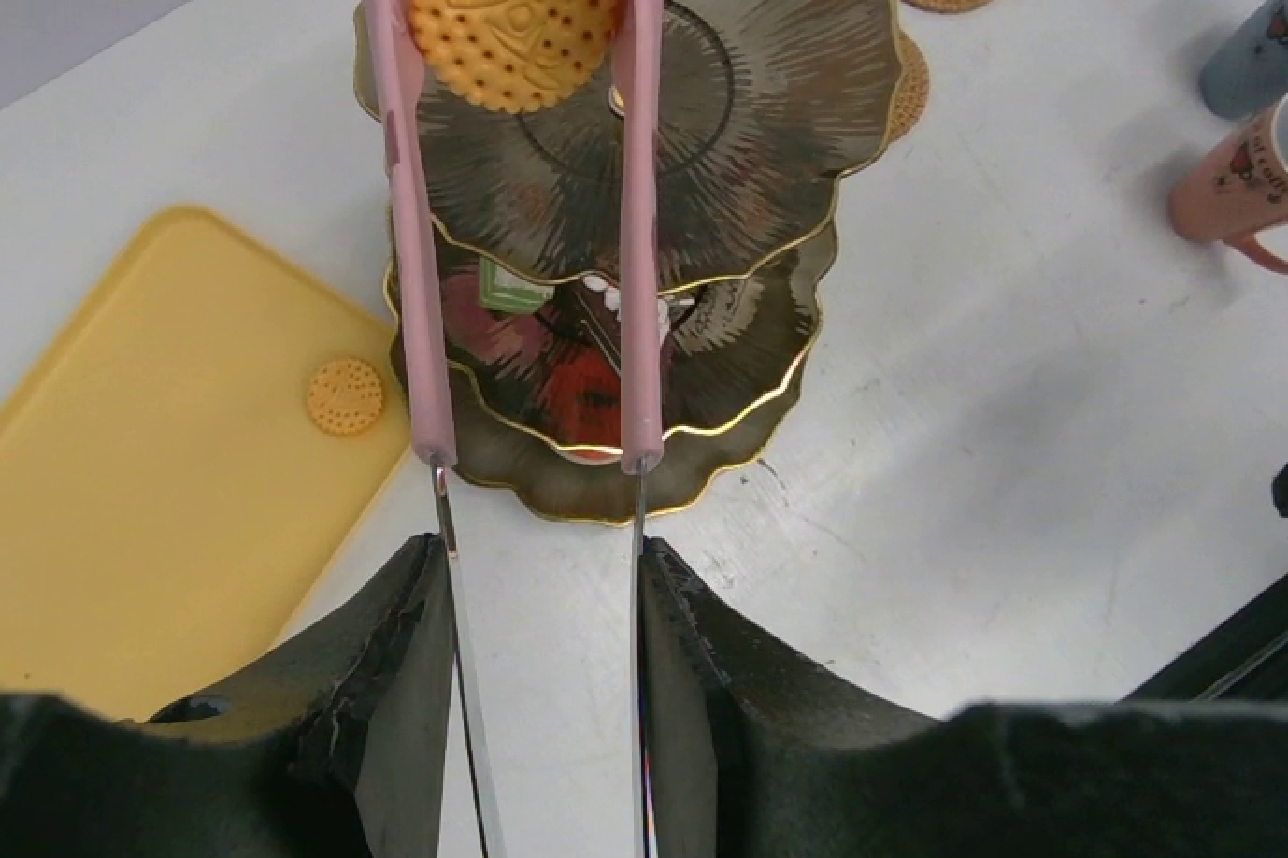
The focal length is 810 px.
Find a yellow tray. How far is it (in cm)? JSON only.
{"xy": [111, 488], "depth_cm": 48.8}
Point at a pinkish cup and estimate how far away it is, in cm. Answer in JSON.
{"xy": [1272, 180], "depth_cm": 44.8}
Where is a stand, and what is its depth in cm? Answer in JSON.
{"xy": [765, 114], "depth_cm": 25.6}
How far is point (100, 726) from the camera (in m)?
0.038
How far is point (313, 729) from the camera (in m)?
0.065
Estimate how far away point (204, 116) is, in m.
0.527
